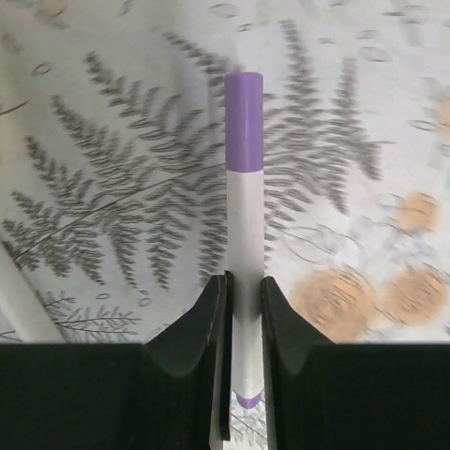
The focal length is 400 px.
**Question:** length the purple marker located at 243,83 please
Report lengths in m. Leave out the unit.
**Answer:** 0.123

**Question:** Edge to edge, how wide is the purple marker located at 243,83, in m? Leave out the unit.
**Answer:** 0.012

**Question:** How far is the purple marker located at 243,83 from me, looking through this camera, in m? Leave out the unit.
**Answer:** 0.124

